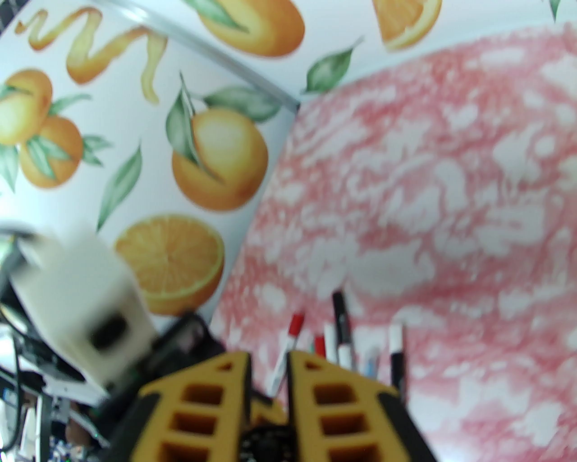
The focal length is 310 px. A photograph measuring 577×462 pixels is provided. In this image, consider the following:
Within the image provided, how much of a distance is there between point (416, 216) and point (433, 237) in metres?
0.042

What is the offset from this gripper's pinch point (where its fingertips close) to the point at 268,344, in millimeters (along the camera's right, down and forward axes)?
(-6, 164, 383)

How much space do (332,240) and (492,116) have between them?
303 millimetres

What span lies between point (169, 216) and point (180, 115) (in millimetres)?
261

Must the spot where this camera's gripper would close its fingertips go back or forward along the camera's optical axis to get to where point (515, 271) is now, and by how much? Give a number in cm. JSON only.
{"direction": "forward", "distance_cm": 11.5}

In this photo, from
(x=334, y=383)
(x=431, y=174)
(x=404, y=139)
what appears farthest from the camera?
(x=404, y=139)

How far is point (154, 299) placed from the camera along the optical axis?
27.98 inches

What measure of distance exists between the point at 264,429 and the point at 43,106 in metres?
0.811

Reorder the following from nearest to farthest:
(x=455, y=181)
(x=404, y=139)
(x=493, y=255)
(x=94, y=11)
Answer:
1. (x=493, y=255)
2. (x=455, y=181)
3. (x=404, y=139)
4. (x=94, y=11)

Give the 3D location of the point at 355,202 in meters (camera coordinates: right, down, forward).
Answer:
(0.129, -0.023, 0.451)

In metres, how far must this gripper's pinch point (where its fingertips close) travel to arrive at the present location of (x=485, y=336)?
0.238

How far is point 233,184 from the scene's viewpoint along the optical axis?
0.795 m

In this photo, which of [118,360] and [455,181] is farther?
[455,181]

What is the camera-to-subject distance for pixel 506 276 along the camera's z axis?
211mm

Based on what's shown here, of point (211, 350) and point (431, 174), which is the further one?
point (431, 174)

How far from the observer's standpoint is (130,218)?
26.66 inches

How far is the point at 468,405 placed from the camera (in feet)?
0.599

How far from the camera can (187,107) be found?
72.6 centimetres

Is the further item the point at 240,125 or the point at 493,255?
the point at 240,125

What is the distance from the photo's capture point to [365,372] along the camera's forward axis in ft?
0.968

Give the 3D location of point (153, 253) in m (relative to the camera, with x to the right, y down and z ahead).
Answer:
(-0.293, 0.089, 0.707)

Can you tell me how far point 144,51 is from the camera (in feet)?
2.150

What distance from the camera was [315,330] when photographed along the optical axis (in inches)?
15.90

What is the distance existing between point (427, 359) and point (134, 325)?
27.8 cm

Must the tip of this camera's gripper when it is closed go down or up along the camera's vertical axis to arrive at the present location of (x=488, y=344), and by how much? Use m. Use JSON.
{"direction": "down", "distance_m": 0.068}

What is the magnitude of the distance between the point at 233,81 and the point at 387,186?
0.569 m

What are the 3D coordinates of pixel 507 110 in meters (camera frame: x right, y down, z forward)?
(0.293, -0.132, 0.260)
